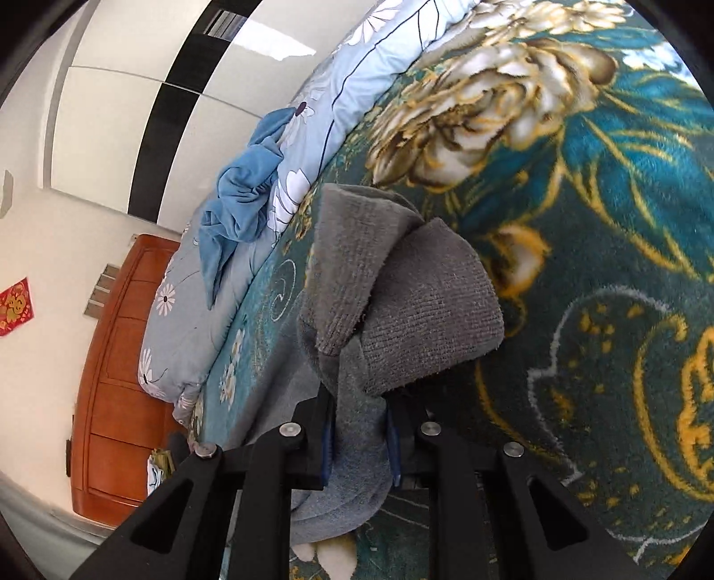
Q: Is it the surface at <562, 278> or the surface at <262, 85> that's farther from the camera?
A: The surface at <262, 85>
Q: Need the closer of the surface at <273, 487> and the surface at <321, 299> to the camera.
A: The surface at <273, 487>
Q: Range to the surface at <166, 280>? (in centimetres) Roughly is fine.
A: 110 cm
